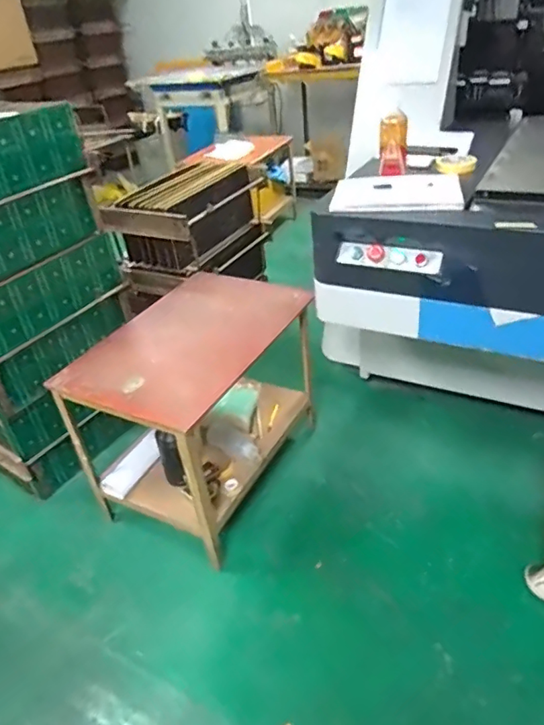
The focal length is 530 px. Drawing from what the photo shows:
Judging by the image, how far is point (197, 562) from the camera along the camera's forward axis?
4.540 ft

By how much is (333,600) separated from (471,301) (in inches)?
30.88

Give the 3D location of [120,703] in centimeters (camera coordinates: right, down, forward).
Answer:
(-32.9, 73.9, 114.7)

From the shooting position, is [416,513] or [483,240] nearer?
[483,240]

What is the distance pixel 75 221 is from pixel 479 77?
1.442 metres

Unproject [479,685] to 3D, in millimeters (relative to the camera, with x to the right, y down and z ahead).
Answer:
(444, 689, 1129)

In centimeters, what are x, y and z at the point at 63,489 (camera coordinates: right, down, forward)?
(-65.9, 40.0, 167.1)

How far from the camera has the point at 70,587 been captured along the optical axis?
1.435 meters

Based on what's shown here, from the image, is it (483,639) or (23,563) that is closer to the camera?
(483,639)

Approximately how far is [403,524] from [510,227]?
812mm

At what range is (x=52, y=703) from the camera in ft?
3.806

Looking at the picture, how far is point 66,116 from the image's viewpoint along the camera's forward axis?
4.341 ft

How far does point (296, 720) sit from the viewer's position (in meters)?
1.086

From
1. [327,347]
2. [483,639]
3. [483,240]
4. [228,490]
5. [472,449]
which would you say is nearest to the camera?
[483,240]

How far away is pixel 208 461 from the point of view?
1499 mm

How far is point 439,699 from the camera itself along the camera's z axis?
1.104 meters

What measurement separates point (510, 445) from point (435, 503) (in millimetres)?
376

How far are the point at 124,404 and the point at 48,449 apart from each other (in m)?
0.512

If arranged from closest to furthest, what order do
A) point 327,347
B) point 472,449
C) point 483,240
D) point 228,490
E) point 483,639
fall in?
1. point 483,240
2. point 483,639
3. point 228,490
4. point 472,449
5. point 327,347

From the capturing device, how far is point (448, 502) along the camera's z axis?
1.447 meters

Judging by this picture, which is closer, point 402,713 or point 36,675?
point 402,713

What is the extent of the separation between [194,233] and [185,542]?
986mm

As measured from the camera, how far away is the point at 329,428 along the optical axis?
193.0cm
